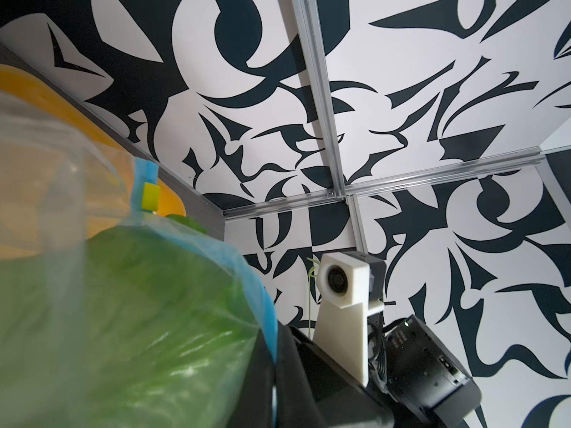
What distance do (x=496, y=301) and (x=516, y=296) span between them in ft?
0.14

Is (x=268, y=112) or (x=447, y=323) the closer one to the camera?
(x=268, y=112)

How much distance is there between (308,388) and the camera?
0.07m

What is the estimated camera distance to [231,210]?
870 mm

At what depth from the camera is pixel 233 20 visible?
32.6 centimetres

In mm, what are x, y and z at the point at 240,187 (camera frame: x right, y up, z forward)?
(-142, 80, 744)

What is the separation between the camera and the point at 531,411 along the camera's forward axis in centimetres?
53.8

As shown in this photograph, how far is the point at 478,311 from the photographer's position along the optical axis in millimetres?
614

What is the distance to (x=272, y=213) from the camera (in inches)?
33.65

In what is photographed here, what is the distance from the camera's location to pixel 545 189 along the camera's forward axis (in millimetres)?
662

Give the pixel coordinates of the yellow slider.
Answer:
(150, 195)

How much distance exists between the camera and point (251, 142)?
56.2cm

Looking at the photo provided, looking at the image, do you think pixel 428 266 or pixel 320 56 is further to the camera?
pixel 428 266

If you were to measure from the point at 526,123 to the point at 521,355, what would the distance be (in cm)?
48.9

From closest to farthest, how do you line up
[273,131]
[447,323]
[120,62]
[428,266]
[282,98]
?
[120,62] → [282,98] → [273,131] → [447,323] → [428,266]

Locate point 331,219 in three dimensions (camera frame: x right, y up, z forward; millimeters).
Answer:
(148, -15, 791)

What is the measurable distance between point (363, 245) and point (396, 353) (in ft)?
1.71

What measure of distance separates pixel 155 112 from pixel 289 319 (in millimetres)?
611
